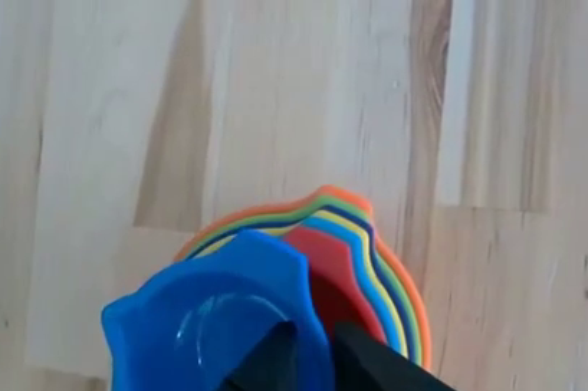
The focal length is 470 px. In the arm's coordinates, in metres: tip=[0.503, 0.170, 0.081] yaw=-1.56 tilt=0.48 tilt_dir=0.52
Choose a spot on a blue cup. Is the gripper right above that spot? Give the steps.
Blue cup: pixel (206, 350)
Spot straight below the gripper: (351, 316)
Gap right in the picture: about -0.029 m
Gap up in the picture: about -0.004 m
Picture right, in the arm's axes = (cos(yaw), sin(yaw)) = (cos(-1.56), sin(-1.56)) = (0.011, -1.000)
Picture up, in the arm's axes = (-sin(yaw), cos(yaw)) = (1.000, 0.011)
Move = gap right * picture right + gap up * picture up = -0.029 * (0.011, -1.000) + (-0.004) * (1.000, 0.011) = (-0.004, 0.029) m
Target = tip + move = (0.503, 0.170) + (-0.004, 0.029) = (0.499, 0.199) m
Distance to move = sqrt((-0.004)^2 + 0.029^2) = 0.029 m
Lined up (within 0.02 m)? 0.029 >= 0.02, so no
